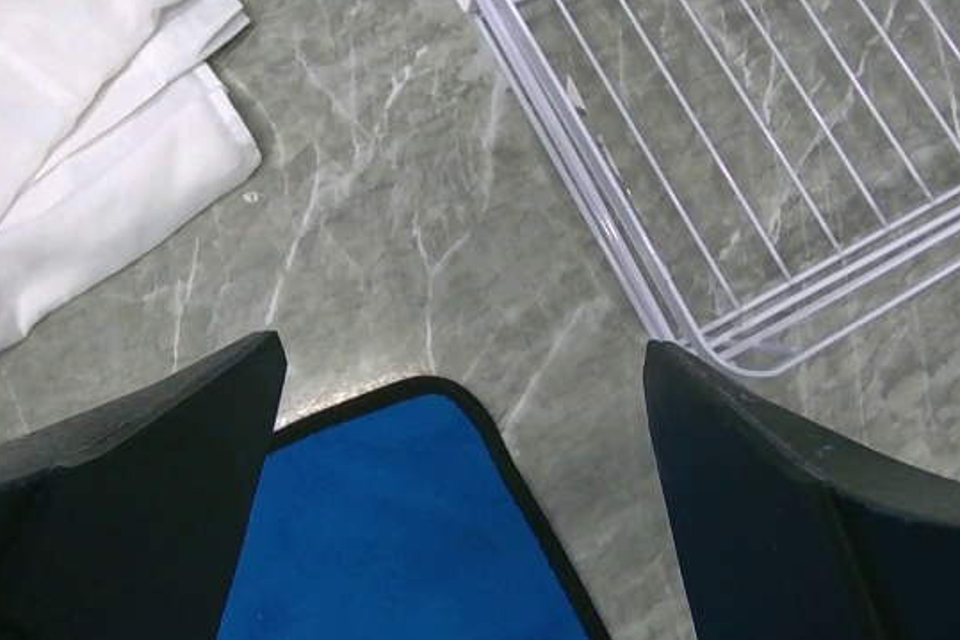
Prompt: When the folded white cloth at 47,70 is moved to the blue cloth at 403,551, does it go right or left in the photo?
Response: right

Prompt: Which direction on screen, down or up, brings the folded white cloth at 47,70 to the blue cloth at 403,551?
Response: down

